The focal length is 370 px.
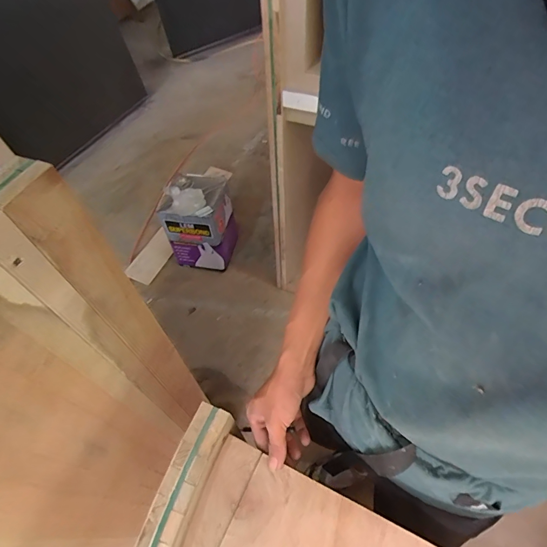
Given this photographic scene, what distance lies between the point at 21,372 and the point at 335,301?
0.321 m

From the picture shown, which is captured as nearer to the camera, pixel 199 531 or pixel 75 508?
pixel 199 531

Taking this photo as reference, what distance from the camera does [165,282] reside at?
1883 mm

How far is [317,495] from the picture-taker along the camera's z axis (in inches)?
17.91

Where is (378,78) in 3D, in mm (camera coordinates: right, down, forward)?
(62, -116, 220)

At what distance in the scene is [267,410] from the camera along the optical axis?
1.503 feet

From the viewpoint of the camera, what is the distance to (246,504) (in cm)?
44.9

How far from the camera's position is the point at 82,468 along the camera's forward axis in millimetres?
522

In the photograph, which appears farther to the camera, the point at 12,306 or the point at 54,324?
the point at 54,324

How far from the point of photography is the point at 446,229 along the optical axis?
0.219 metres

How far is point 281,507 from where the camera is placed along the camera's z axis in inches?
17.57

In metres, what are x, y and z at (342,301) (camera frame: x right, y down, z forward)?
(0.073, 0.029, 0.389)

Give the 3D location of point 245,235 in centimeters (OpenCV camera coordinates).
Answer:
(-16.0, -21.5, 207.7)

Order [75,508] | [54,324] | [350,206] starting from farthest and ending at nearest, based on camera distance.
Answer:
1. [75,508]
2. [350,206]
3. [54,324]

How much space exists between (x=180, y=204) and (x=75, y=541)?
1.171 metres

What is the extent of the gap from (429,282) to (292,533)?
357mm

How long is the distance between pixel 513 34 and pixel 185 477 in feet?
1.622

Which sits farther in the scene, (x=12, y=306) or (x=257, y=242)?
(x=257, y=242)

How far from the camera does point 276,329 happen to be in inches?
62.35

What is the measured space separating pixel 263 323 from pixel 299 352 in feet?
3.918

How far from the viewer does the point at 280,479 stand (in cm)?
46.3

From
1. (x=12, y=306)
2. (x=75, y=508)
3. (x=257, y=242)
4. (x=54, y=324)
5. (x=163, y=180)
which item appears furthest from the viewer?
(x=163, y=180)

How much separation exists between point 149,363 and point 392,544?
40.5 cm
